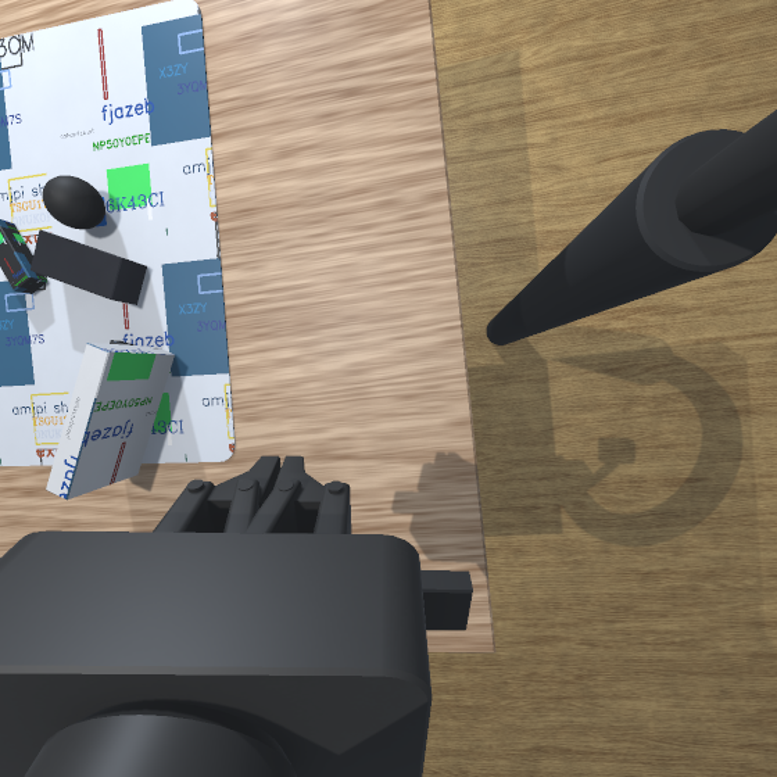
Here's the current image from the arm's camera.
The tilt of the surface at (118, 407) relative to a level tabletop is 90°.
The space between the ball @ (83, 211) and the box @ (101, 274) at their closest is 1 cm.
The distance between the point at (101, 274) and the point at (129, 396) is 10 cm.
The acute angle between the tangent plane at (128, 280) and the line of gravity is 0°.
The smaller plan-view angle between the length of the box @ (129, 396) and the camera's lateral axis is 69°.
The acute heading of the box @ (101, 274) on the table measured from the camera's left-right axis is 19°.
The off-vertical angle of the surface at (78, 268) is 90°.
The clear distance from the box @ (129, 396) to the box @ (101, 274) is 4 cm.
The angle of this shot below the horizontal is 81°.
